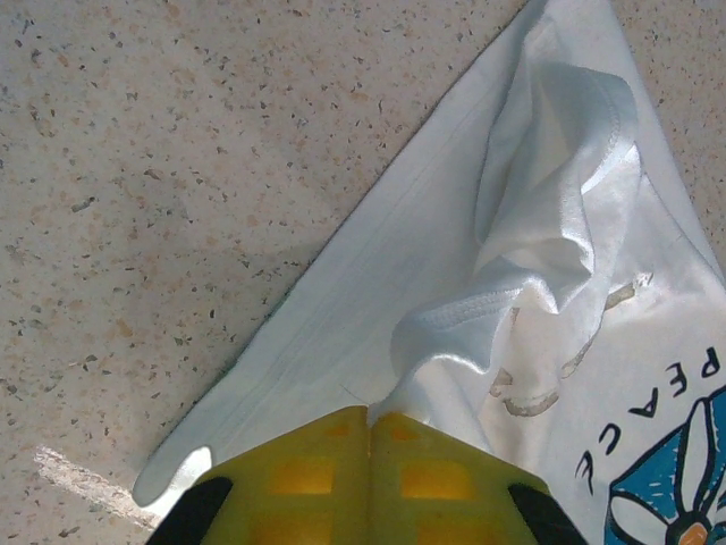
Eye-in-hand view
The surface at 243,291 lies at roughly 7 in from the camera.
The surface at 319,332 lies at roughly 8 in from the camera.
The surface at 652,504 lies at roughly 12 in from the camera.
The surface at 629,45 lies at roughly 10 in from the camera.
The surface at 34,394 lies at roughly 6 in from the camera.
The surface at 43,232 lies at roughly 6 in from the camera.
